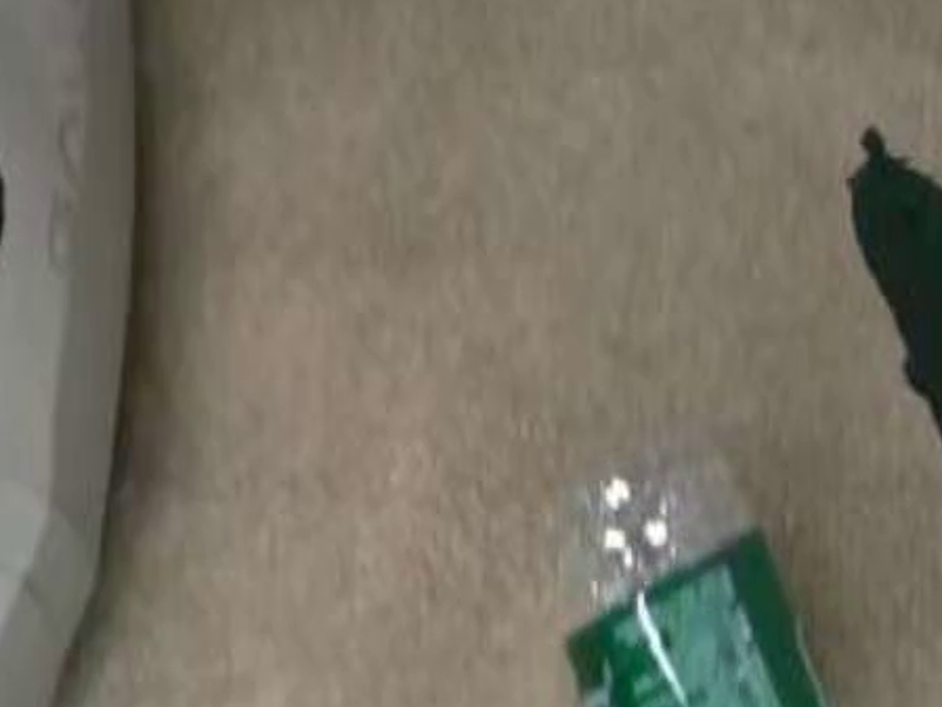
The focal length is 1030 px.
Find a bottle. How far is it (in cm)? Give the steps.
Location: (705, 680)
Edge pixels: (580, 702), (796, 621)
Size in the image = √((796 − 580)² + (702 − 621)²) = 231 px
Real size ≈ 5.9 cm
Distance = focal length × real size ÷ size in the image = 1030 × 5.9 ÷ 231 = 26.3 cm
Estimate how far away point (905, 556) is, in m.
0.299
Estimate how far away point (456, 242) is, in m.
0.380
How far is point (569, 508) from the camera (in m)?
0.344
